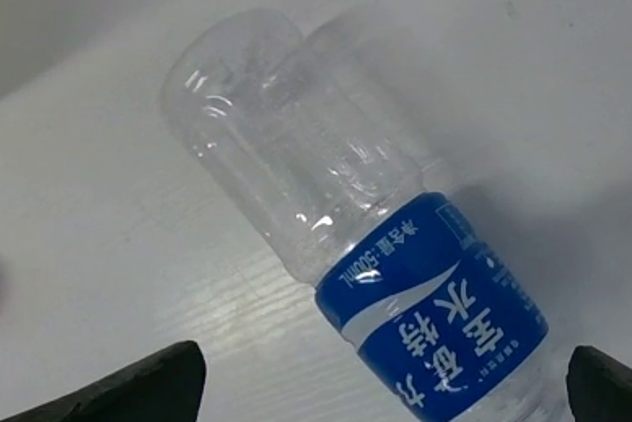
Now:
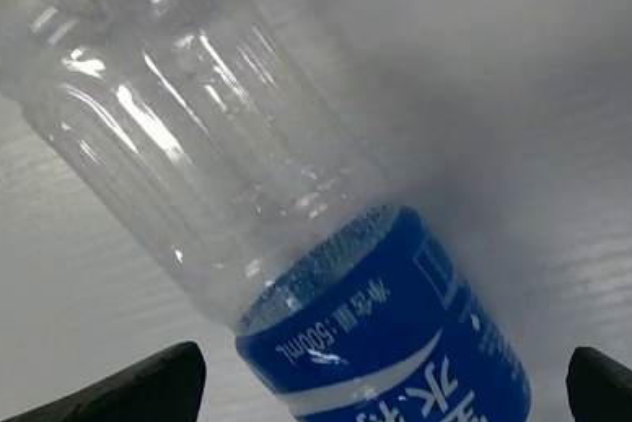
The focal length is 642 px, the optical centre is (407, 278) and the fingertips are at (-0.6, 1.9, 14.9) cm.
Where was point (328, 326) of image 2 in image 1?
[373, 253]
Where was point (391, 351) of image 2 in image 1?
[421, 273]
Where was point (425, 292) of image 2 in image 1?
[446, 233]
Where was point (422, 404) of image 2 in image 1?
[447, 313]
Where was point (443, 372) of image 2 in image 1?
[463, 289]
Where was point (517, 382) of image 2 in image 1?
[530, 312]
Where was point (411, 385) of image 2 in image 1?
[437, 297]
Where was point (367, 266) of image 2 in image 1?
[401, 213]
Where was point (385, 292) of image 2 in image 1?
[414, 228]
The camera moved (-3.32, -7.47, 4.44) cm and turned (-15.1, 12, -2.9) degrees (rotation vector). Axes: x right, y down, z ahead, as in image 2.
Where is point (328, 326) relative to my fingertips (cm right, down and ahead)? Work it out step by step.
Same point in image 1: (373, 253)
Lens distortion: small
With the camera's turn undone = (373, 253) rotated by (15.1, -12, 2.9) degrees = (235, 68)
Parallax in y = 68 - 326 = -258 px
Pixels from centre = 68 - 278 = -210 px
Depth = (focal length × move down - pixels from centre × move ahead) / parallax = (642 × (-7.47) - (-210) × 4.44) / (-258) = (-4795.74 - (-932.4)) / (-258) = -3863.34 / (-258) = 15.0 cm
Right of the camera = (x - centre x) × depth / focal length = (328 - 407) × 15.0 / 642 = -1.8 cm
Down from the camera = (y - centre y) × depth / focal length = (326 - 278) × 15.0 / 642 = 1.1 cm
From the fingertips = (right, down, depth) - fingertips = (-1.8, 1.1, 15.0) - (-0.6, 1.9, 14.9) = (-1.2, -0.8, 0.1) cm
If I closed now, would that point be between the fingertips? maybe
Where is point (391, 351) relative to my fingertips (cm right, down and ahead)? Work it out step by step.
Same point in image 1: (421, 273)
Lens distortion: small
With the camera's turn undone = (421, 273) rotated by (15.1, -12, 2.9) degrees = (287, 94)
Parallax in y = 94 - 351 = -257 px
Pixels from centre = 94 - 278 = -184 px
Depth = (focal length × move down - pixels from centre × move ahead) / parallax = (642 × (-7.47) - (-184) × 4.44) / (-257) = (-4795.74 - (-816.96)) / (-257) = -3978.78 / (-257) = 15.5 cm
Right of the camera = (x - centre x) × depth / focal length = (391 - 407) × 15.5 / 642 = -0.4 cm
Down from the camera = (y - centre y) × depth / focal length = (351 - 278) × 15.5 / 642 = 1.8 cm
From the fingertips = (right, down, depth) - fingertips = (-0.4, 1.8, 15.5) - (-0.6, 1.9, 14.9) = (0.2, -0.1, 0.6) cm
If I closed now, would that point be between the fingertips? maybe
